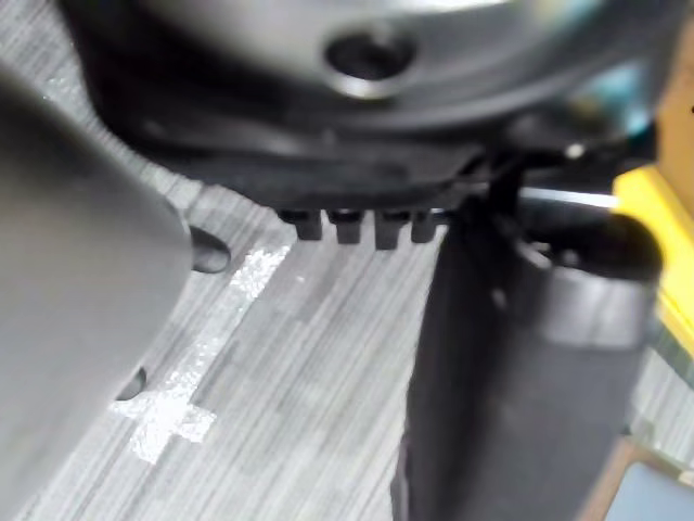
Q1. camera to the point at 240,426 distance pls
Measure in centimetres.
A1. 59.9 centimetres, roughly.

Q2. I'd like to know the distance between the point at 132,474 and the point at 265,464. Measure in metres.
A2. Approximately 0.219 metres.

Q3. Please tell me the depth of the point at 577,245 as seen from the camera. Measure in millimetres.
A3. Roughly 49 millimetres from the viewpoint.

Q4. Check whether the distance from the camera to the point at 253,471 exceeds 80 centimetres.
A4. nope

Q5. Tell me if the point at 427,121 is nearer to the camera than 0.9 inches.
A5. nope

